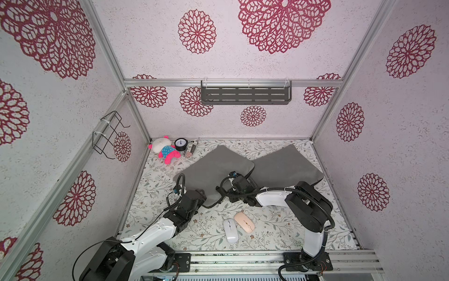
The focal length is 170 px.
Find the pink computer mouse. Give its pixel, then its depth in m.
(243, 221), 0.850 m
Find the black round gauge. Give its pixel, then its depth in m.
(181, 144), 1.168 m
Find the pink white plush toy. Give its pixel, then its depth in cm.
(164, 146), 109.9 cm
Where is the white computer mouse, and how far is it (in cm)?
(230, 231), 82.5 cm
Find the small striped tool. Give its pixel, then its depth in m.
(190, 149), 1.128 m
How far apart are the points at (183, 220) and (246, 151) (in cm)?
66.7
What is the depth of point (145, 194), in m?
0.98
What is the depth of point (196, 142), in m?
1.18
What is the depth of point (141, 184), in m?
1.01
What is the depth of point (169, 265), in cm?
66.7
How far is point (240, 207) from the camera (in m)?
0.92
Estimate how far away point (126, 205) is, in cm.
97.7
